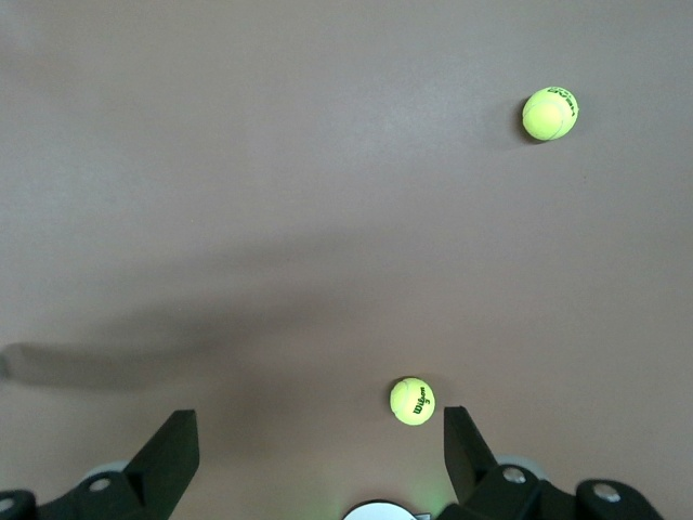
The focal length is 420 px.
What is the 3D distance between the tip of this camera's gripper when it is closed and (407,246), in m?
0.47

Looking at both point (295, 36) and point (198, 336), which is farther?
point (198, 336)

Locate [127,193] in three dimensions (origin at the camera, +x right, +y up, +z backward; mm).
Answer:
(-325, 100, -610)

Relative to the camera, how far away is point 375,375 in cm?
66.5

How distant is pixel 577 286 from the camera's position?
62.7cm

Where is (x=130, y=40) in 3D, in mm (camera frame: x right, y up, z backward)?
(-298, 301, -565)

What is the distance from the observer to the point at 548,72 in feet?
1.85

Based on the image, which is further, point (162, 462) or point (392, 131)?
point (392, 131)

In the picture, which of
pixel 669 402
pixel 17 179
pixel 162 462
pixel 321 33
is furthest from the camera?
pixel 669 402

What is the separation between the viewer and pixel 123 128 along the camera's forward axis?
1.938 ft

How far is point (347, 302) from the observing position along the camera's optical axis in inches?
25.20

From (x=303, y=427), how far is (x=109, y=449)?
33.4 centimetres

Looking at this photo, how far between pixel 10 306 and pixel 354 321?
0.54 metres

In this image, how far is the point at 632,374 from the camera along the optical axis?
656mm

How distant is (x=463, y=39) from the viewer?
0.56 m

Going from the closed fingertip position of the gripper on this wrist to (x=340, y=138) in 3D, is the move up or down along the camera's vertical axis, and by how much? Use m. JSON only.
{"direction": "up", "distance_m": 0.233}

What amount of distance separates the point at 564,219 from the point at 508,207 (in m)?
0.09

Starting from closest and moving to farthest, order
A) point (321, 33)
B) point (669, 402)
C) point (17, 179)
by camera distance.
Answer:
point (321, 33), point (17, 179), point (669, 402)

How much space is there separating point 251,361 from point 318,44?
476mm

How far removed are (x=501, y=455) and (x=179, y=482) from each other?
2.255ft

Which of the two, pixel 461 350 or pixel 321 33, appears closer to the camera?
pixel 321 33

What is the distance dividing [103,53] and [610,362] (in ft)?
2.87

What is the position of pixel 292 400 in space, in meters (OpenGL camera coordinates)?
(-0.091, -0.224, -0.678)

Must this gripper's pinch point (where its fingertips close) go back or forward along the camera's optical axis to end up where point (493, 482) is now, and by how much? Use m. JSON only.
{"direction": "back", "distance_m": 0.061}

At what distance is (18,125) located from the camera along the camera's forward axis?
59.1 cm

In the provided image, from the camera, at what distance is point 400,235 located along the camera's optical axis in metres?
0.62

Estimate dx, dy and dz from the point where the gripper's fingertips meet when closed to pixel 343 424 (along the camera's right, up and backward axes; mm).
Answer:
(2, -206, -522)
